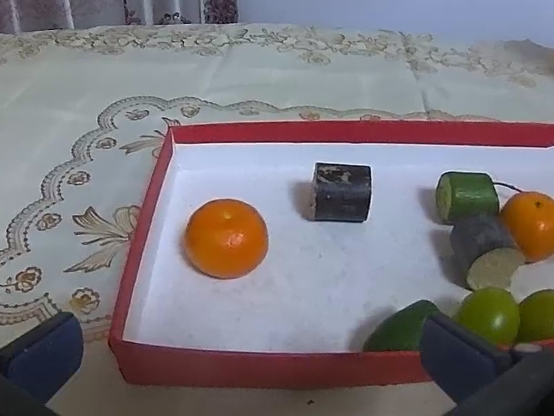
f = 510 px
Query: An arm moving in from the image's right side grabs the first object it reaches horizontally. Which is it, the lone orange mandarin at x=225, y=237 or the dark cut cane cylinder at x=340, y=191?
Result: The dark cut cane cylinder
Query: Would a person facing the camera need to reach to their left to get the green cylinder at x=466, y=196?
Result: Yes
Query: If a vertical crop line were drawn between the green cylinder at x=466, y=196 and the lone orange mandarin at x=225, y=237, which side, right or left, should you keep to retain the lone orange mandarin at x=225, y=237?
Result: Left
